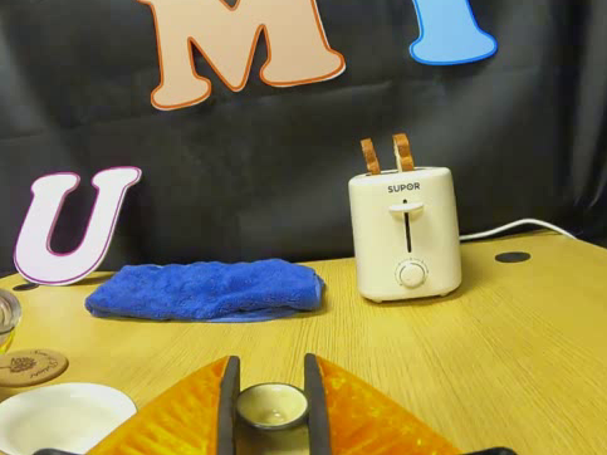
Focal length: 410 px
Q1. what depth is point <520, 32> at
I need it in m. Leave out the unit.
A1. 0.594

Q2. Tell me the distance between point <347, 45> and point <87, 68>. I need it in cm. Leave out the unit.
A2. 61.6

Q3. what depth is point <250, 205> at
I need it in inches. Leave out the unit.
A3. 32.7

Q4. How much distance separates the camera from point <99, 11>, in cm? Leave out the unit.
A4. 75.3

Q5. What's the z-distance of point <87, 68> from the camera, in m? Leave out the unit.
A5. 0.796

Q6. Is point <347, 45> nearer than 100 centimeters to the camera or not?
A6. Yes

